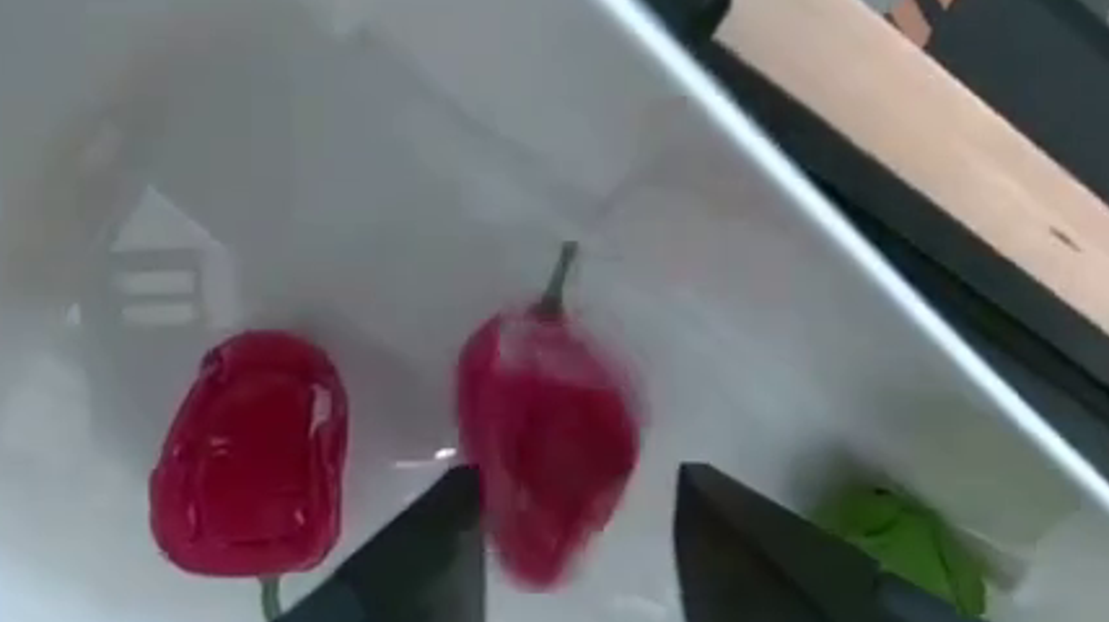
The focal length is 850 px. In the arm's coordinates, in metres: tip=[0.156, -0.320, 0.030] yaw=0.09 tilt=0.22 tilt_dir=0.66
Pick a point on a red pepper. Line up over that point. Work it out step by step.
Red pepper: pixel (550, 444)
Going straight down, the gripper lands at: (583, 481)
Gap right in the image ≈ -0.005 m
Gap up in the image ≈ 0.005 m
Image right, in the arm's axes = (cos(yaw), sin(yaw)) = (cos(0.09), sin(0.09)) = (0.996, 0.090)
Image up, in the arm's axes = (-sin(yaw), cos(yaw)) = (-0.090, 0.996)
Move = gap right · image right + gap up · image up = -0.005 · (0.996, 0.090) + 0.005 · (-0.090, 0.996) = (-0.005, 0.005) m
New position = tip + move = (0.156, -0.320) + (-0.005, 0.005) = (0.151, -0.315) m
Distance to move = √((-0.005)² + 0.005²) = 0.007 m
Already lined up (within 0.02 m)? 0.007 < 0.02, so yes
